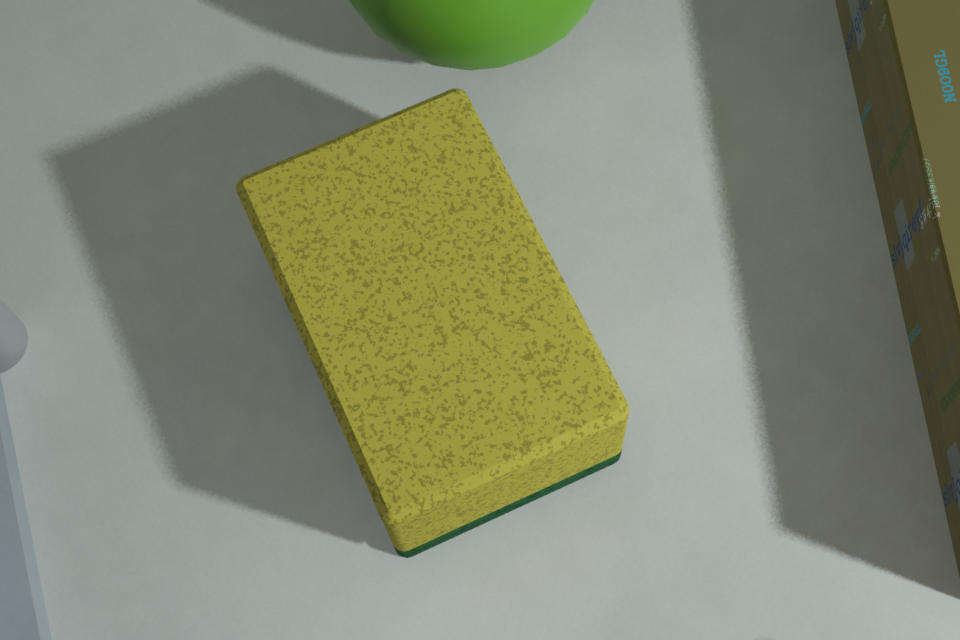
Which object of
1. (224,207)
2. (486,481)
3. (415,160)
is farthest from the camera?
(224,207)

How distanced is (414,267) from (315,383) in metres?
0.05

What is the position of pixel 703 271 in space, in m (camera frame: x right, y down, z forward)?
(0.053, -0.011, 0.347)

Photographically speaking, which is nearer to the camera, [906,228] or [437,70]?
[906,228]

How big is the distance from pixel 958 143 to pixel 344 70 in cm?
15.0

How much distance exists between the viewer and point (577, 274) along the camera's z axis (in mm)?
348

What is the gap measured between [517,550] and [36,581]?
106mm

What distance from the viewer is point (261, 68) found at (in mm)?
371

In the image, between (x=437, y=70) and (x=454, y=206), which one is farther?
(x=437, y=70)

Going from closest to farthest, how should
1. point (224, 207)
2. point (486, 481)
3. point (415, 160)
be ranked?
point (486, 481), point (415, 160), point (224, 207)

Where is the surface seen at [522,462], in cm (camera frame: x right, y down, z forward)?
(0.9, 2.9, 29.6)

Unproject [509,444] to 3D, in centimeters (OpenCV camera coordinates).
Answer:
(0.6, 2.5, 29.6)

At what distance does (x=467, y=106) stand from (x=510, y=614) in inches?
4.41

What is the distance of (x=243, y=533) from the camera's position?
1.080 ft

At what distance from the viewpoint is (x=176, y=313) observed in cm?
34.9

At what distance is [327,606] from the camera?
323mm

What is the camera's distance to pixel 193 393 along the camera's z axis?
34.1cm

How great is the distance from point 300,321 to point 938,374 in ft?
0.45

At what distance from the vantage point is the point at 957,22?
32.6 cm

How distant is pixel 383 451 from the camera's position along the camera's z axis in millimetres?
296

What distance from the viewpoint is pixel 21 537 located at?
1.058 feet

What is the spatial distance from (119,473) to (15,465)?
0.93 inches

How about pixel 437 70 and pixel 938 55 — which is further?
pixel 437 70
